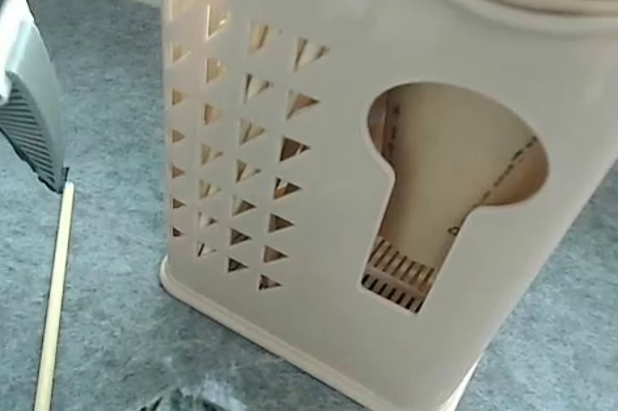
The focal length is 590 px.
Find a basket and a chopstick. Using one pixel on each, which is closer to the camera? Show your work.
Basket: at (312, 228), depth ≈ 20.4 cm
Chopstick: at (50, 334), depth ≈ 24.9 cm
Comparison: 20.4 < 24.9
Answer: basket
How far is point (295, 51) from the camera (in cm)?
16.8
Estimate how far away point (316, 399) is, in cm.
24.1
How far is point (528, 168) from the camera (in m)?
0.153
